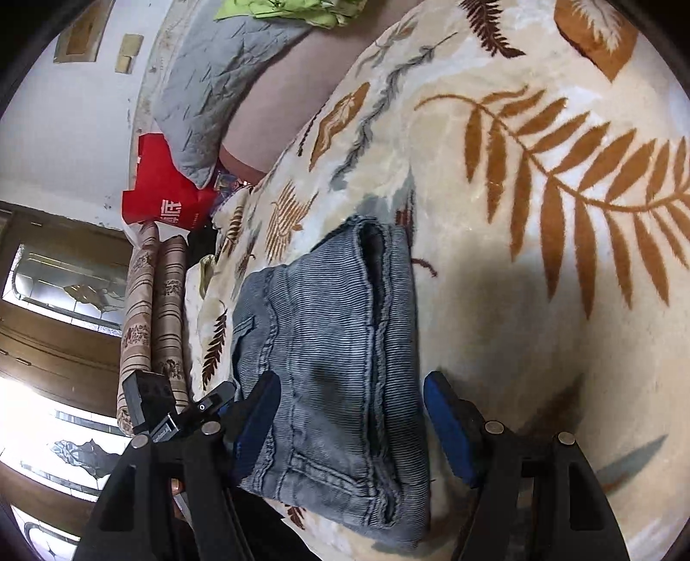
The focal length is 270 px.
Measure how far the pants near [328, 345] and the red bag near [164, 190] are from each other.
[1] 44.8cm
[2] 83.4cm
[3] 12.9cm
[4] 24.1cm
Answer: 2
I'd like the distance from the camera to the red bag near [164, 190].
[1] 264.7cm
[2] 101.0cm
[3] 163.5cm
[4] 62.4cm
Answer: 4
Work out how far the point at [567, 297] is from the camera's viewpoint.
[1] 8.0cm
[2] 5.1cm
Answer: 1
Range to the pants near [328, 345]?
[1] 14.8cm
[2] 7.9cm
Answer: 1
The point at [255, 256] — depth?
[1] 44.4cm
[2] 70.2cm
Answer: 1
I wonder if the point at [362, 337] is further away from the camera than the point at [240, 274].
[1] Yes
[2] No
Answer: 2
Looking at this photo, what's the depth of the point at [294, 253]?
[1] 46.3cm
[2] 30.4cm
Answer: 2
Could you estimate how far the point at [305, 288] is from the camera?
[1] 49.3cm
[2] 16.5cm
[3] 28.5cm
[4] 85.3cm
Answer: 2
